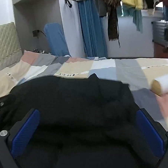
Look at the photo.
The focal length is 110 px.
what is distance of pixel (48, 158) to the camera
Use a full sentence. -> The depth of pixel (48, 158) is 23.4 cm.
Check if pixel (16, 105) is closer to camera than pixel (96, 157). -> No
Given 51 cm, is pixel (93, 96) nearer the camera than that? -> Yes
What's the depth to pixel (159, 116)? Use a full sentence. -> Looking through the camera, pixel (159, 116) is about 32.2 cm away.
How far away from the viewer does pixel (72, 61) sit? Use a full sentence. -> In camera coordinates, pixel (72, 61) has a depth of 92.8 cm.
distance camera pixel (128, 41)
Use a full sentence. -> By my estimate, pixel (128, 41) is 201.4 cm from the camera.
